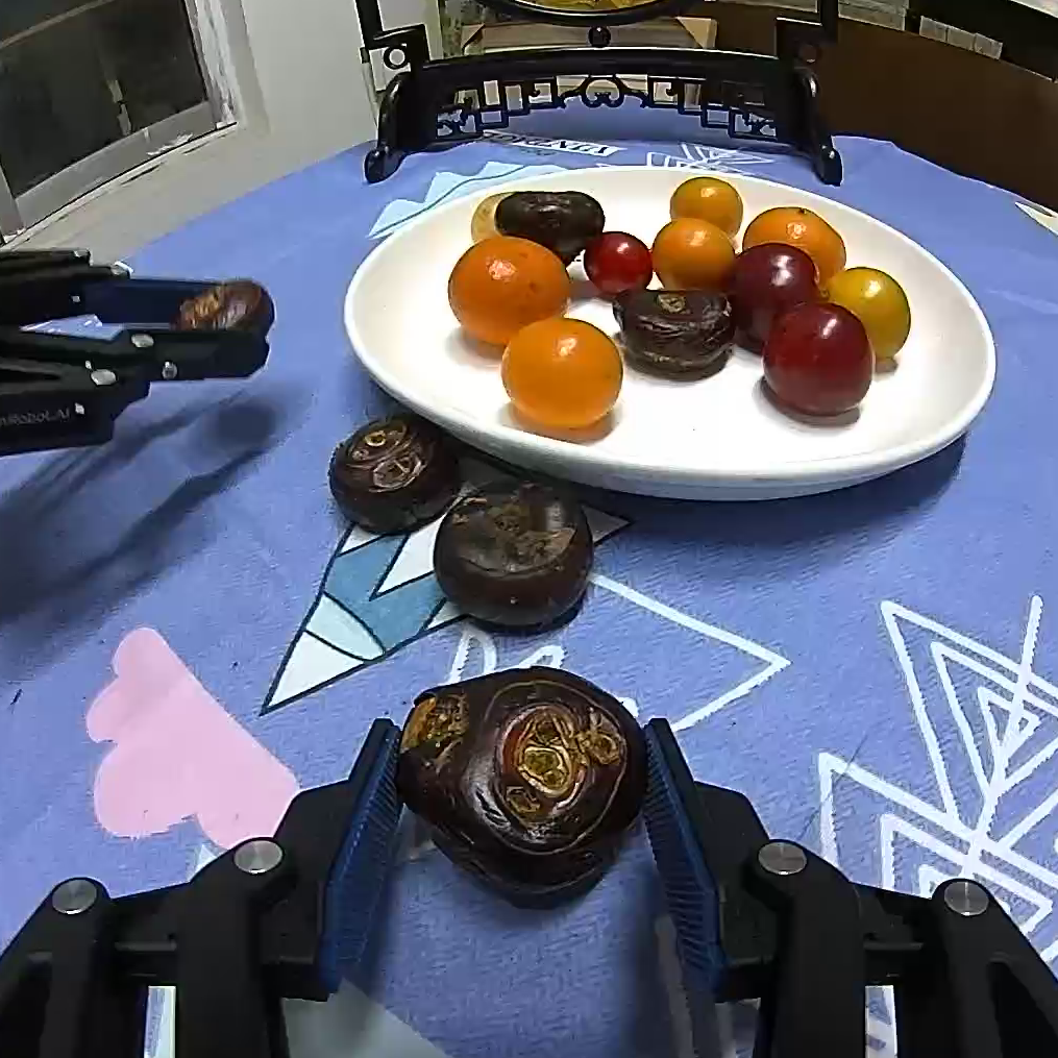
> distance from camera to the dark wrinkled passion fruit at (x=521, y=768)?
4.1 inches
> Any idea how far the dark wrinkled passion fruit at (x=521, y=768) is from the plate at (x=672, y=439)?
5.1 inches
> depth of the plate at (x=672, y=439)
7.8 inches
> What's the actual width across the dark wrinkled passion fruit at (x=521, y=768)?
1.7 inches
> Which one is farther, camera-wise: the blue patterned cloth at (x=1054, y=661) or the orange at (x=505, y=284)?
the orange
